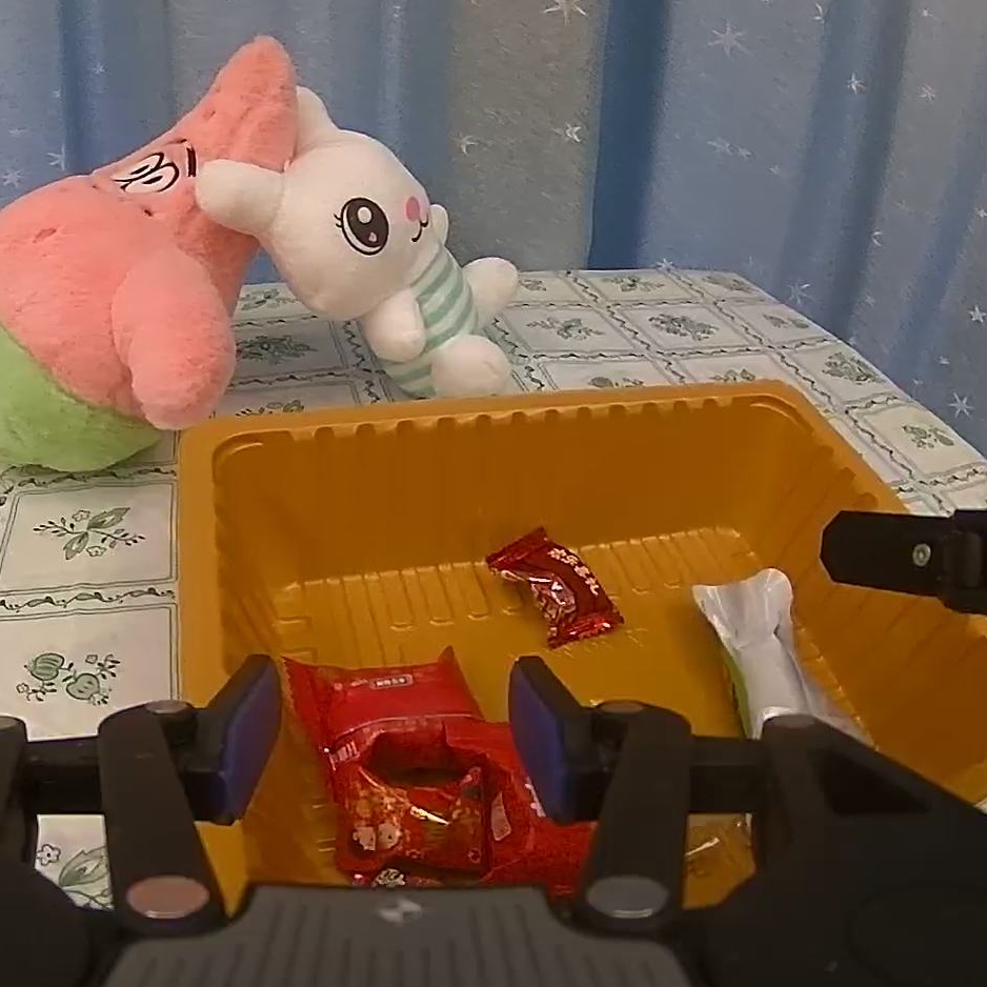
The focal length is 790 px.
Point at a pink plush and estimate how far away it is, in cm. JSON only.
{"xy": [106, 274], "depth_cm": 32.0}
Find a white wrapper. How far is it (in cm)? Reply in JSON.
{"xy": [749, 616], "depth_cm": 27.8}
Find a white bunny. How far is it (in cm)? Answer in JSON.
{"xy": [346, 221], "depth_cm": 36.3}
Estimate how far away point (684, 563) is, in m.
0.33
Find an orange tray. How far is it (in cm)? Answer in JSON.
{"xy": [335, 535], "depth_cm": 30.9}
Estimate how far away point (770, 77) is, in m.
0.59
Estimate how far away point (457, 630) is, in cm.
29.9
